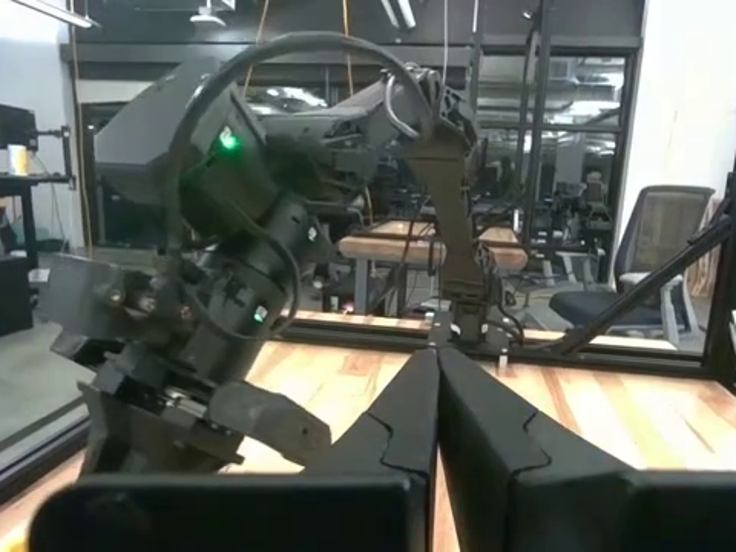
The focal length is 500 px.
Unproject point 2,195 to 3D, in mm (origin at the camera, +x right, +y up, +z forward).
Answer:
(-2602, 574, 3655)

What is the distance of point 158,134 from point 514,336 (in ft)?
2.113

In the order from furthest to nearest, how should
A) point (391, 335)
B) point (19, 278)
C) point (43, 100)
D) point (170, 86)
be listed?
point (43, 100) → point (19, 278) → point (391, 335) → point (170, 86)

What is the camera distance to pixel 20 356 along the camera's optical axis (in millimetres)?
3016

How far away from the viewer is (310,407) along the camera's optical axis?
58.9 cm

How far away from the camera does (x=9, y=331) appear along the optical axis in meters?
3.349

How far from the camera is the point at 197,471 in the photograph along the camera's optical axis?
262mm

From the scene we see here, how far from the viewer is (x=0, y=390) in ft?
8.391

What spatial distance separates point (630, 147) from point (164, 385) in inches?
168.98

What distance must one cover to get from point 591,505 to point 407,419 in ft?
0.113

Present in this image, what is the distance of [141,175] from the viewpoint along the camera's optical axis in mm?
234

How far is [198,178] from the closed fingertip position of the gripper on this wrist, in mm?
183

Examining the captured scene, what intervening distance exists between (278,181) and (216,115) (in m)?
0.055

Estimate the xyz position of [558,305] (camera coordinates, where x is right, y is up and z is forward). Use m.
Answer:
(0.928, -0.145, 2.358)

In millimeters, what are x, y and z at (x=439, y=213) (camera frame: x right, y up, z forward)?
(91, 78, 626)

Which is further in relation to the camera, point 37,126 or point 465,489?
point 37,126

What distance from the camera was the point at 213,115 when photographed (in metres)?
0.246

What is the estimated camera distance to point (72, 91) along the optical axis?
4.984m

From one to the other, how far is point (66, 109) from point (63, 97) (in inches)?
4.47

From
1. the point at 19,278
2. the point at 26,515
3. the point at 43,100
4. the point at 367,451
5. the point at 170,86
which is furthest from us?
the point at 43,100

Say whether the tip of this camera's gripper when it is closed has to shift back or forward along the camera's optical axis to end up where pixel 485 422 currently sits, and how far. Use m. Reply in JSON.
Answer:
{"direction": "back", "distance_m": 0.039}

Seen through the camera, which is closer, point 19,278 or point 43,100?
point 19,278

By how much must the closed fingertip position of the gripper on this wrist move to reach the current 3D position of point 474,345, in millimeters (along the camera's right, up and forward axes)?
(148, -87, 643)

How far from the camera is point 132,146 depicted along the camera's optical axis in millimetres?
241

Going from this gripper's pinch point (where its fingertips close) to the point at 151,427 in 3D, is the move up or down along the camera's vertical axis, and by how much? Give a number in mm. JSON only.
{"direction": "down", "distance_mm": 56}

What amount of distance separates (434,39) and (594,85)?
55.00 inches

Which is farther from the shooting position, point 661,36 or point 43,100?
point 43,100
